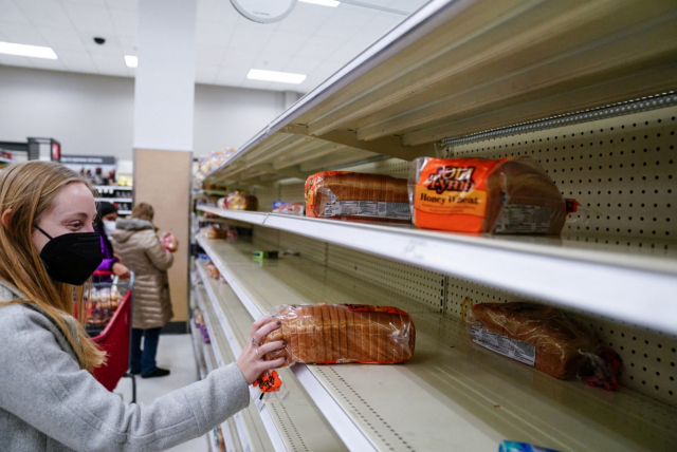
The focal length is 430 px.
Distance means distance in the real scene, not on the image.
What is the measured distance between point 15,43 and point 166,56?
4.81 meters

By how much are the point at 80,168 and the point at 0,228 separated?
28.8ft

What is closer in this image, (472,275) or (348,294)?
(472,275)

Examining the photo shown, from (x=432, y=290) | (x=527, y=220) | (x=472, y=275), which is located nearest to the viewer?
(x=472, y=275)

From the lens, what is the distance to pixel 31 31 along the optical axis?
7.30 meters

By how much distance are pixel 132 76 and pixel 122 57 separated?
1.46 meters

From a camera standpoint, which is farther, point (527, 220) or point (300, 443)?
point (300, 443)

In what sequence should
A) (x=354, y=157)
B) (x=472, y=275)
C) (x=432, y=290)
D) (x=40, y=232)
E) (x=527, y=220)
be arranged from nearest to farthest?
(x=472, y=275) → (x=527, y=220) → (x=40, y=232) → (x=432, y=290) → (x=354, y=157)

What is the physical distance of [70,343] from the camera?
3.79 ft

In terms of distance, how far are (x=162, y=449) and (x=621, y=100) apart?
140cm

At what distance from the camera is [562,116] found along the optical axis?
1180 millimetres

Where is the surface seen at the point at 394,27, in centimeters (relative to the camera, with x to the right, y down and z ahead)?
(10, -37, 81)

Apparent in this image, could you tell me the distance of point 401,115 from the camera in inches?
56.8

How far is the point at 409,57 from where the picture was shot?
93 centimetres

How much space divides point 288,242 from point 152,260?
4.62 ft

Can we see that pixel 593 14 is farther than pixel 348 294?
No

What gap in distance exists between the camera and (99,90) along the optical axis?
32.5 feet

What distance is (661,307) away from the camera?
39 cm

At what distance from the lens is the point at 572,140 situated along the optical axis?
3.91ft

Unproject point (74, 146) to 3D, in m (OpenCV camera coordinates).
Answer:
(-6.01, -1.82, 9.80)

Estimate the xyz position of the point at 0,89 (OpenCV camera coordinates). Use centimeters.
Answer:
(-733, -297, 934)

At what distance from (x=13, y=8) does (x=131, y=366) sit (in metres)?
5.86

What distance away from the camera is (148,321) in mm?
4242
